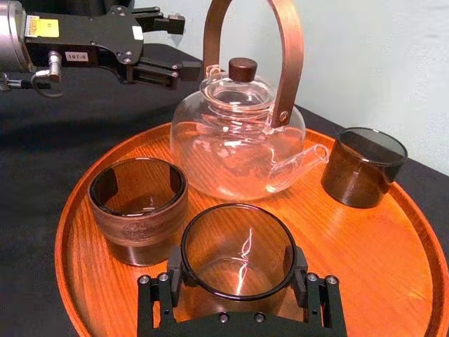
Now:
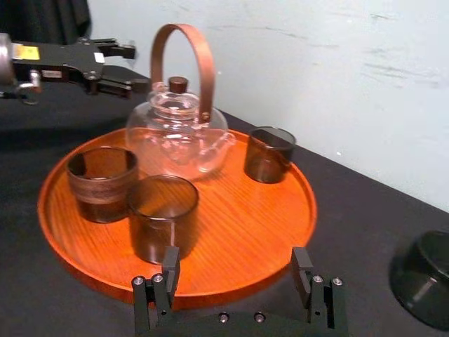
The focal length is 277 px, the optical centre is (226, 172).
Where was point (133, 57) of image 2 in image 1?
[181, 31]
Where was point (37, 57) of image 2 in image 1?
[57, 34]
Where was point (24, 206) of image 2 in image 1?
[43, 230]
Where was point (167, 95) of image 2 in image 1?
[225, 84]
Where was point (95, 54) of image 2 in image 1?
[132, 28]
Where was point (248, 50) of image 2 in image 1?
[324, 22]
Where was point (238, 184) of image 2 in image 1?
[316, 206]
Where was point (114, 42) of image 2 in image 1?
[158, 12]
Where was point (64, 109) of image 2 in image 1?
[100, 97]
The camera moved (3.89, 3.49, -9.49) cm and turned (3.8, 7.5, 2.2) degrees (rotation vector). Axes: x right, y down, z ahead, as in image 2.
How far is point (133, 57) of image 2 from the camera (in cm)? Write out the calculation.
Same point in image 1: (181, 31)
Lens distortion: small
Corrected for the turn = (181, 31) rotated by (-3.8, -7.5, -2.2) degrees = (140, 52)
Parallax in x = 140 - 133 = 7 px, too small to triangulate
Depth: about 41.1 cm
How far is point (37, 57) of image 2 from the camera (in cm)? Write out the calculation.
Same point in image 1: (57, 34)
Lens distortion: small
Corrected for the turn = (57, 34) rotated by (-3.8, -7.5, -2.2) degrees = (4, 52)
Parallax in x = 4 - 37 = -33 px
Pixels from centre = 4 - 226 = -222 px
Depth = (focal length * move right - pixels from centre * move ahead) / parallax = (277 * 3.89 - (-222) * (-9.49)) / (-33) = (1077.53 - 2106.78) / (-33) = -1029.25 / (-33) = 31.2 cm
